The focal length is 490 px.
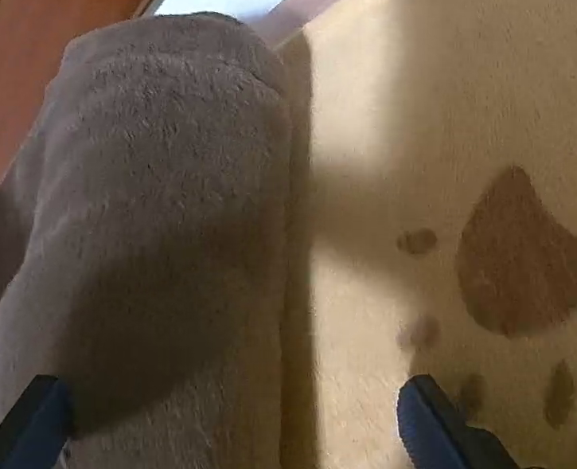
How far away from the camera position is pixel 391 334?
13.5cm

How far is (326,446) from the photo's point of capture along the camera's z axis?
13.9 centimetres

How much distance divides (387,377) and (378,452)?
0.070ft

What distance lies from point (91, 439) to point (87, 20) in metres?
0.305

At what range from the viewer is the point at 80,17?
0.310 meters

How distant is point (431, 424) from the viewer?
0.095 m

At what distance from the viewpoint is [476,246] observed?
0.401ft

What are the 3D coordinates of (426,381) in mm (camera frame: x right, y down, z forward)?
(32, 33, 106)

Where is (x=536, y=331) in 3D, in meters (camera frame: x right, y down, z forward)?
(0.058, 0.022, 0.103)

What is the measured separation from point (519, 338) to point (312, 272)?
0.079m

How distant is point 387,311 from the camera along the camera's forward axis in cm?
13.9

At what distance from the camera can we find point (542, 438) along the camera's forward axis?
9.3 centimetres

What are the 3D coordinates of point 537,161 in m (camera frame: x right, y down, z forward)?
(0.064, -0.018, 0.113)

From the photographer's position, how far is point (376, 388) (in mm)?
133

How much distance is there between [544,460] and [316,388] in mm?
77

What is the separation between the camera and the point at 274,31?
0.853ft
